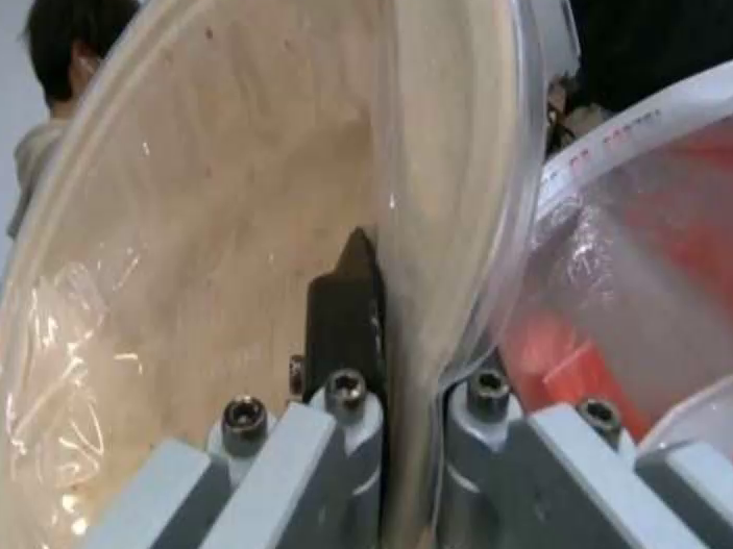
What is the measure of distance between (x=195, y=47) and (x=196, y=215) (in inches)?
1.95

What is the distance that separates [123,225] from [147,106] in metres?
0.039

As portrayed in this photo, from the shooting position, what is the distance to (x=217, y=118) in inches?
7.65

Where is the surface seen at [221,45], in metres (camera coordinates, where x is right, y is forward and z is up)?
(-0.054, 0.186, 0.064)

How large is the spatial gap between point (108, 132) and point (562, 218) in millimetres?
426

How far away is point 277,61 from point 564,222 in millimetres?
390

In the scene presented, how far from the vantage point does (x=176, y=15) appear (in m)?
0.187

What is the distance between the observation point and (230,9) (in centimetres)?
18.1

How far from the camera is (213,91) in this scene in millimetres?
192

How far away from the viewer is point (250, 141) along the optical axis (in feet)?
0.641

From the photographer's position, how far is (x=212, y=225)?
0.673ft

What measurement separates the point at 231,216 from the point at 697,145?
1.314 ft

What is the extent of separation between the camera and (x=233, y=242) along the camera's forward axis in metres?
0.205

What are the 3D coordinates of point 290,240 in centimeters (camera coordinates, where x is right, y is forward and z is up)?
(-3.0, 19.8, 1.0)

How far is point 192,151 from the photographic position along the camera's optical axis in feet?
0.653

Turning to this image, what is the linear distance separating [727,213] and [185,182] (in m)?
0.425

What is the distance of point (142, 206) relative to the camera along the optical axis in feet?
0.669

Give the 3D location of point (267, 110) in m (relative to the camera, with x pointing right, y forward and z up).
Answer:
(-0.038, 0.190, 0.046)
